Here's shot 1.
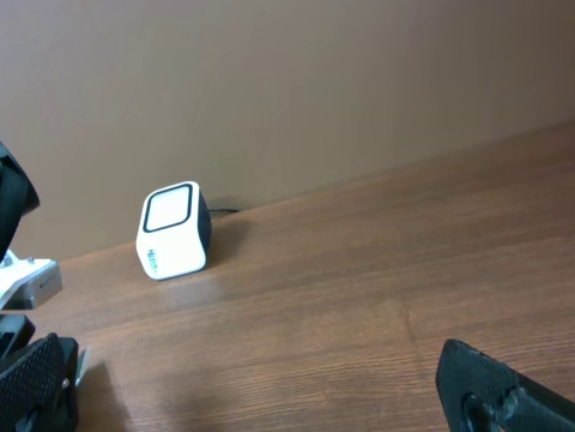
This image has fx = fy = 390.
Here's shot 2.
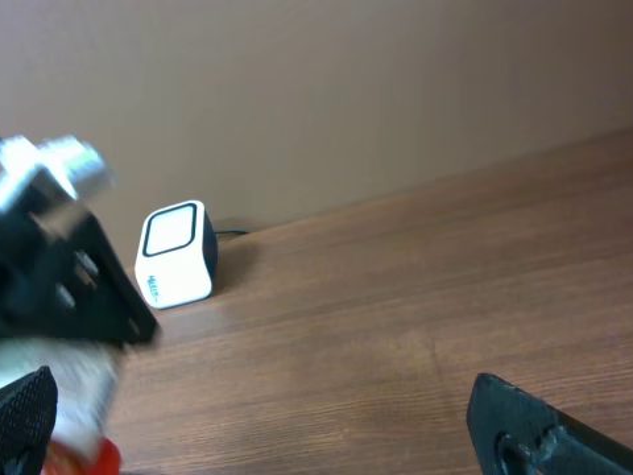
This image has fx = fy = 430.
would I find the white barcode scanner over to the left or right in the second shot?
left
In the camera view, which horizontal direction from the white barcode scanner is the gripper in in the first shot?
right
